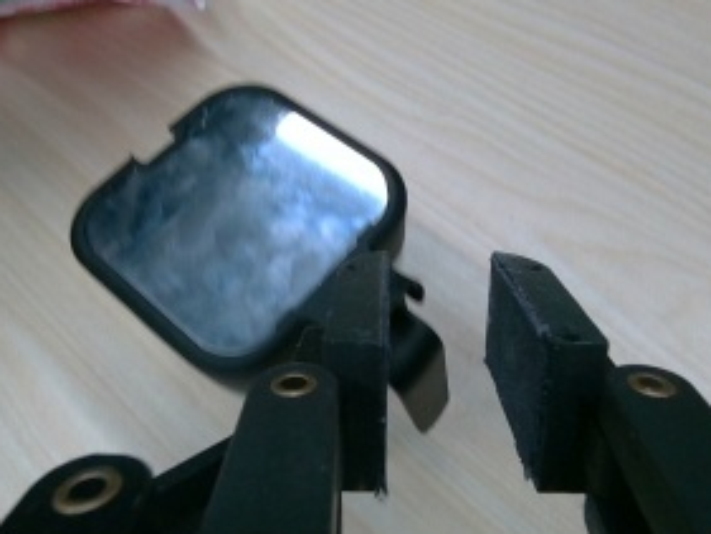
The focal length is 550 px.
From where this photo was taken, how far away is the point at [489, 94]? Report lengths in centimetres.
approximately 27.1 centimetres

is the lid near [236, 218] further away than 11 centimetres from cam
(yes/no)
yes

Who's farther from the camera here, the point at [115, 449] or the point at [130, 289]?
the point at [115, 449]

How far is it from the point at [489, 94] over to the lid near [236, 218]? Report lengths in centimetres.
approximately 17.3 centimetres

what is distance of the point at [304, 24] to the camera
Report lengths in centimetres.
approximately 30.2 centimetres

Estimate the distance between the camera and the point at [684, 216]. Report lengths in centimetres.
approximately 23.4 centimetres

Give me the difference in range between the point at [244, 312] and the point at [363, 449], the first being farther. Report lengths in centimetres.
approximately 6.8 centimetres

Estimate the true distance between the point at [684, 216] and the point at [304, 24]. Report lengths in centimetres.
approximately 21.7 centimetres

